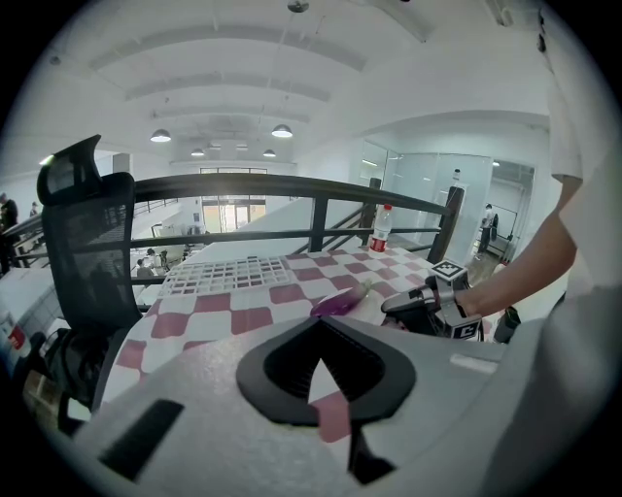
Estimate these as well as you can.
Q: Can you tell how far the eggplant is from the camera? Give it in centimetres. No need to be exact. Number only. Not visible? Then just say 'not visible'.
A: 29
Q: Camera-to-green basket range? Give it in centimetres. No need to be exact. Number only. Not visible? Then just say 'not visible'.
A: not visible
